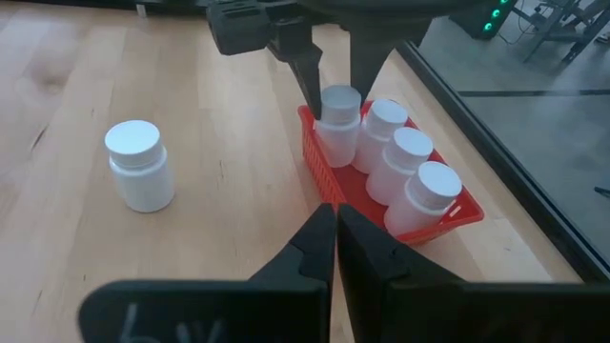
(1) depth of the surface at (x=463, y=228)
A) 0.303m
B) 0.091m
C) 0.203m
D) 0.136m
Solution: A) 0.303m
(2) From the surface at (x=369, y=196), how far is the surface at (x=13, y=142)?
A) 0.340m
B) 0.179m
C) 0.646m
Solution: A) 0.340m
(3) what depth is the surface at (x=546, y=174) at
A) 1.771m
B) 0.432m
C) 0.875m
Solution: A) 1.771m
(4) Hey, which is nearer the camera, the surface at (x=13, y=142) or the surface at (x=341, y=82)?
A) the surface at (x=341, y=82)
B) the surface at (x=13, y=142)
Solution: B) the surface at (x=13, y=142)
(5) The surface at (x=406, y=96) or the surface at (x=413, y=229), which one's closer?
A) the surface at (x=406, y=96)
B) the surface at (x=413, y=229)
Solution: B) the surface at (x=413, y=229)
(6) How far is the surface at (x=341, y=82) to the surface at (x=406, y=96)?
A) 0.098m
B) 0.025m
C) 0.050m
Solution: A) 0.098m
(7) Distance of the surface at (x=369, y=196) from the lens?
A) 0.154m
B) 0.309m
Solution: B) 0.309m
